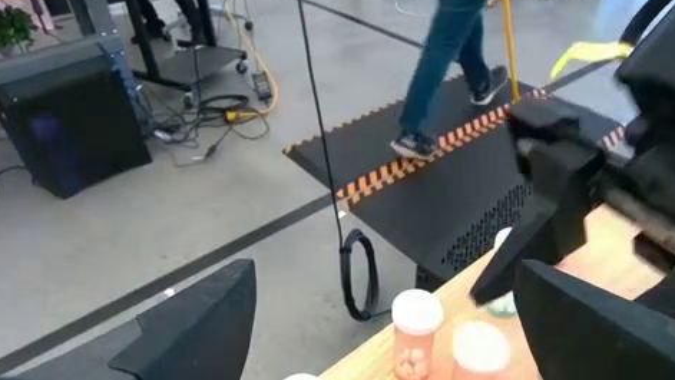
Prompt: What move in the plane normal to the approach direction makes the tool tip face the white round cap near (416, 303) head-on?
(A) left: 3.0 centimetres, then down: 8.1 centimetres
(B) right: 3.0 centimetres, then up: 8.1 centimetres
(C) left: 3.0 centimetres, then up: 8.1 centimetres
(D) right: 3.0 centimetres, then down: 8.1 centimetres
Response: D

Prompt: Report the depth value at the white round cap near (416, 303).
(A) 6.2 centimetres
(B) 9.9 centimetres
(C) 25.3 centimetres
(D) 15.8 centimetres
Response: C

